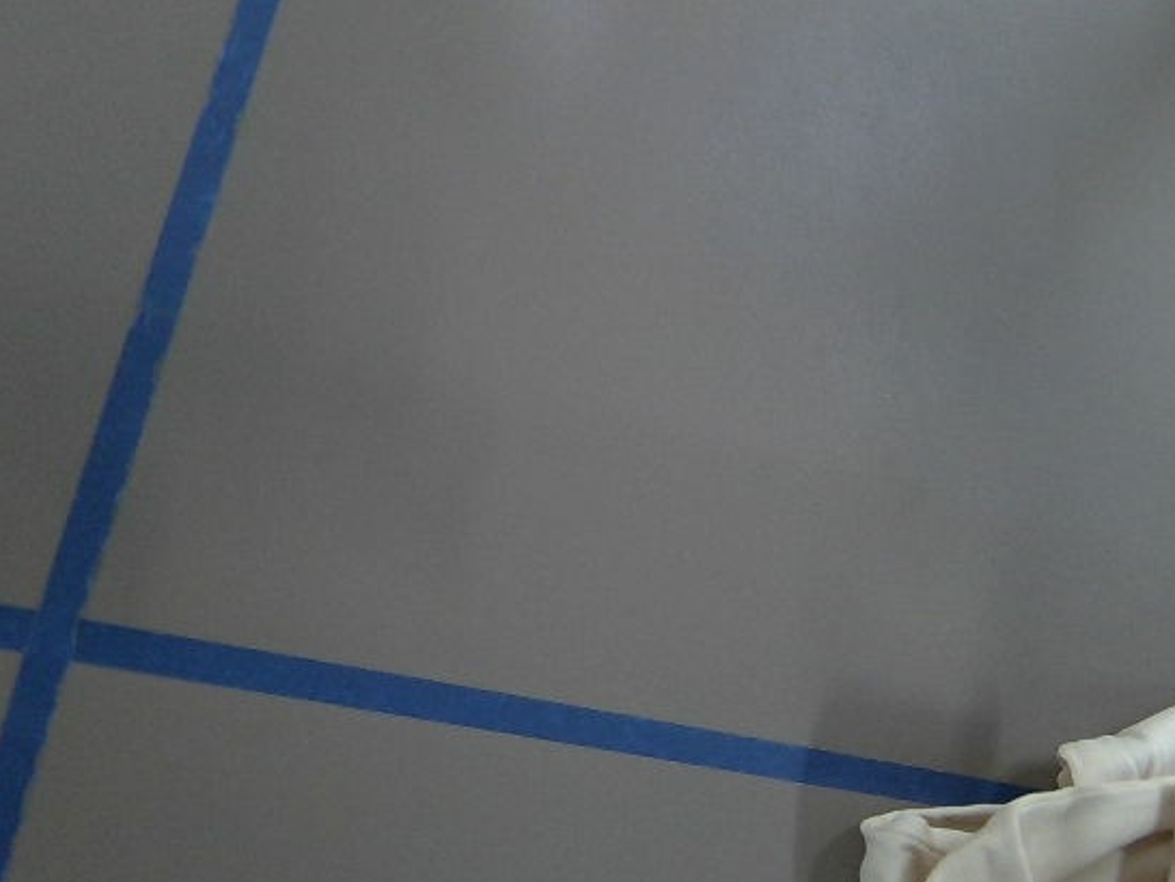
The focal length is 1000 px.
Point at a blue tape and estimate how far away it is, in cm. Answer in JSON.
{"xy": [106, 645], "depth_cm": 23.4}
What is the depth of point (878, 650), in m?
0.299
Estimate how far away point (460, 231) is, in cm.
28.1
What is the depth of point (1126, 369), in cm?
35.1
